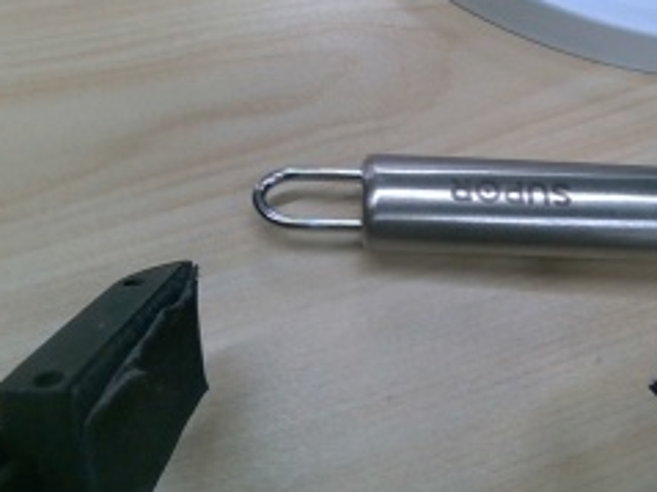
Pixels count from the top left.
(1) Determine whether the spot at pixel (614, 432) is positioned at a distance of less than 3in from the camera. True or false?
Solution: false
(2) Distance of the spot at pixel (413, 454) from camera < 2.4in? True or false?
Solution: false
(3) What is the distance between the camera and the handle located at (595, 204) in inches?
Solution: 4.8in
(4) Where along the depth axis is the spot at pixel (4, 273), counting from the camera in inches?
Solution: 5.0in
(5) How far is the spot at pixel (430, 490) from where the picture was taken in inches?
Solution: 4.3in
